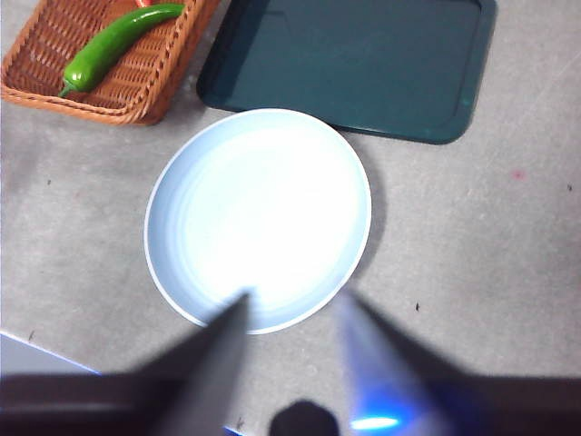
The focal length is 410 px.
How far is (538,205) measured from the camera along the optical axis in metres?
0.315

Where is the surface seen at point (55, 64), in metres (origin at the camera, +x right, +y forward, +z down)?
(-0.266, 0.451, -0.168)

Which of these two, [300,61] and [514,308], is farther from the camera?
[300,61]

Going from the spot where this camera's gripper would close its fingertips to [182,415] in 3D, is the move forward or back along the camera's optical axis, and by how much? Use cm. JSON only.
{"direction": "back", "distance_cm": 5.7}

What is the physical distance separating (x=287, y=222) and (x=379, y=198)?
81 mm

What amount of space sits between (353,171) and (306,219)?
0.190 feet

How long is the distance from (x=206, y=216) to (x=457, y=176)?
0.222m

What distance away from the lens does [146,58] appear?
1.457ft

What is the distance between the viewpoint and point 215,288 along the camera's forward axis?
354 mm

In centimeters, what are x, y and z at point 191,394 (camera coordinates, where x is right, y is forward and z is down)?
(-1.8, 6.9, 3.0)

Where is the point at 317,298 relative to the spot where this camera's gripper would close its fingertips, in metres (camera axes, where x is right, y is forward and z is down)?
(0.015, 0.203, 0.036)

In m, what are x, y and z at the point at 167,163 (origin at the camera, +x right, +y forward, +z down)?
(-0.130, 0.408, -0.053)

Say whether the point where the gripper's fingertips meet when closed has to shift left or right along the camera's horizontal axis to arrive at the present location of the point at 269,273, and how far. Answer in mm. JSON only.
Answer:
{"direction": "left", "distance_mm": 25}

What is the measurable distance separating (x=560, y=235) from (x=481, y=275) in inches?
2.53

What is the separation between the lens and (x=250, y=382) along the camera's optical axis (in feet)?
1.057

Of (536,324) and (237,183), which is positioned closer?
(536,324)

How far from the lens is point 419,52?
0.375m

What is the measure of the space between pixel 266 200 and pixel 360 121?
110 mm

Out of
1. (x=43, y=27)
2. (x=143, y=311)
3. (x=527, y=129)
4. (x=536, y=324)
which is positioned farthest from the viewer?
(x=43, y=27)

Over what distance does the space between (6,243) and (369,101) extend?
39.1cm

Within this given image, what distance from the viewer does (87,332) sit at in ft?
1.208

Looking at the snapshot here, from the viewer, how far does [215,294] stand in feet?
1.156

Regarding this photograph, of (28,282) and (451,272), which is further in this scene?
(28,282)

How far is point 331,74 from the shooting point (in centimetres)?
39.0

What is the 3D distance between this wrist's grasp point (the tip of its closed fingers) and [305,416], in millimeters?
217

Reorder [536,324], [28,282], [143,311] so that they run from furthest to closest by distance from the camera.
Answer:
[28,282]
[143,311]
[536,324]

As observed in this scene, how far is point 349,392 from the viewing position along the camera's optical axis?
30.3cm
